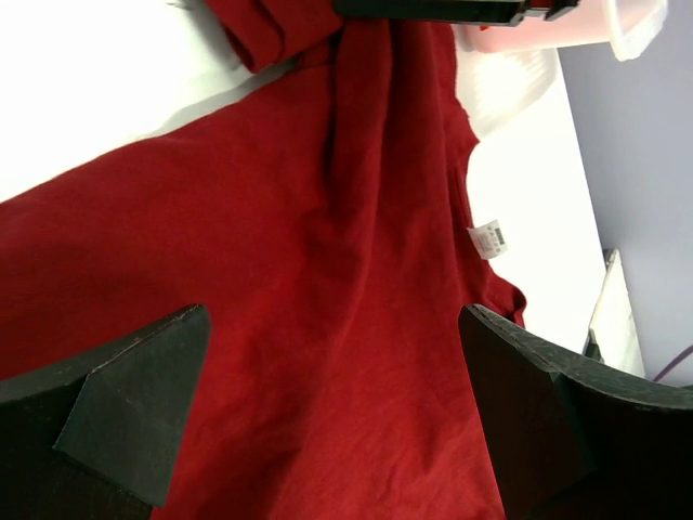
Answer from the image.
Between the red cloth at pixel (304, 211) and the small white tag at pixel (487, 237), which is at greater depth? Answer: The small white tag.
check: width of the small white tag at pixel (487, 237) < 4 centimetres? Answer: Yes.
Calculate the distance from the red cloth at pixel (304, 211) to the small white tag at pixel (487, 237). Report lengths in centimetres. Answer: 15.1 centimetres.
